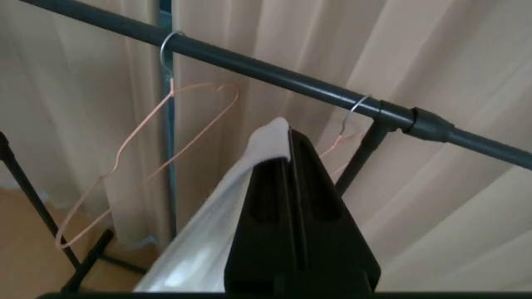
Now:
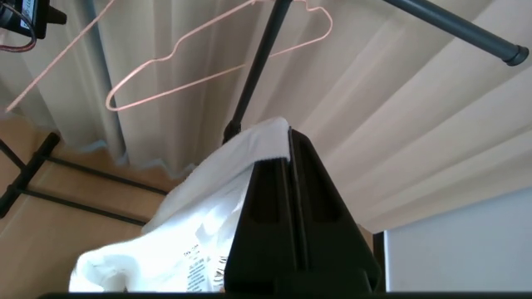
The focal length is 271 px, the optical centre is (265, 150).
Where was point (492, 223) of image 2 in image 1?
out of view
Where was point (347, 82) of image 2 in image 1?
[407, 189]
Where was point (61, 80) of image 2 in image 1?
[126, 186]
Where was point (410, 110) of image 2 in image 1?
[482, 216]
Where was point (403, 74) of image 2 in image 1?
[470, 182]
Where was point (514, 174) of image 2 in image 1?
out of view
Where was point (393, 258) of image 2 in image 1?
out of view
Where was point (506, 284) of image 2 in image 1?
out of view
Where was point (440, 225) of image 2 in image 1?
out of view
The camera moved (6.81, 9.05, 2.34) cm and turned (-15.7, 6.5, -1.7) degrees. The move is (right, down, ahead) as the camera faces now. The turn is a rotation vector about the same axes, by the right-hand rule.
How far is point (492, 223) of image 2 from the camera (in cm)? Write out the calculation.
Match in image 1: out of view, so can't triangulate
Estimated depth ~ 95.3 cm
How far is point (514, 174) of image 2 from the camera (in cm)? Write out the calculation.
Match in image 1: out of view, so can't triangulate
Estimated depth ~ 84.9 cm
